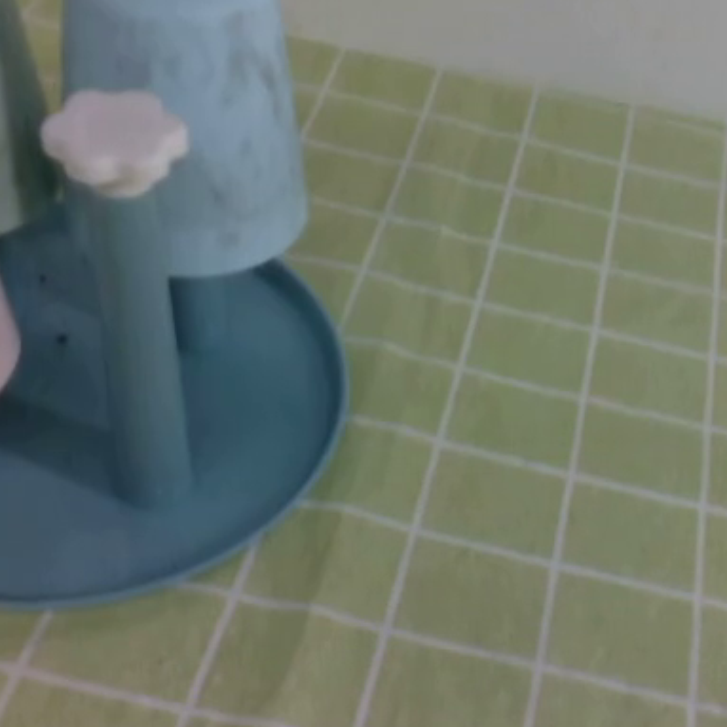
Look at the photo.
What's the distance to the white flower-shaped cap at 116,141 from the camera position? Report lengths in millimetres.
268 millimetres from the camera.
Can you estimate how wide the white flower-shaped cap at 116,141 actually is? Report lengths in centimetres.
Approximately 3.1 centimetres.
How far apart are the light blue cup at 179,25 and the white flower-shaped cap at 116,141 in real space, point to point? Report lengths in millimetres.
It comes to 57 millimetres.
